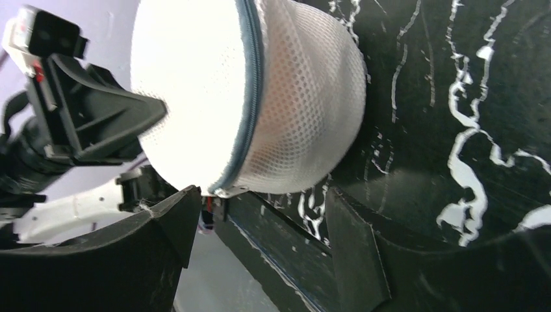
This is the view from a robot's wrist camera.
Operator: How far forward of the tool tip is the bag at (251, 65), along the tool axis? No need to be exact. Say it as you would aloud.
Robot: two inches
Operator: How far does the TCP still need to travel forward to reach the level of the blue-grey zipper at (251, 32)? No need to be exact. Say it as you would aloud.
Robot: two inches
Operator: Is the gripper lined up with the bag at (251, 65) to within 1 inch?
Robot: no
